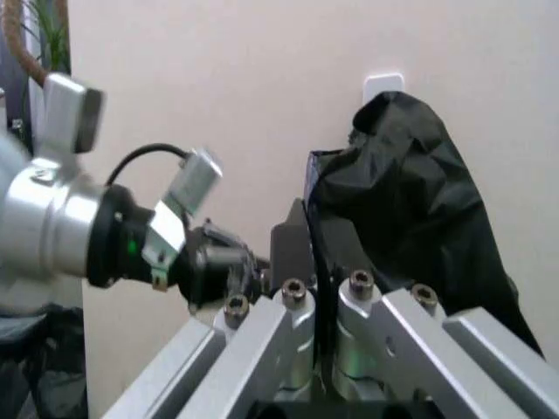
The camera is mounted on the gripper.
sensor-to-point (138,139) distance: 20.6 inches
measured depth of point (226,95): 17.9 inches
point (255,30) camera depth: 17.0 inches
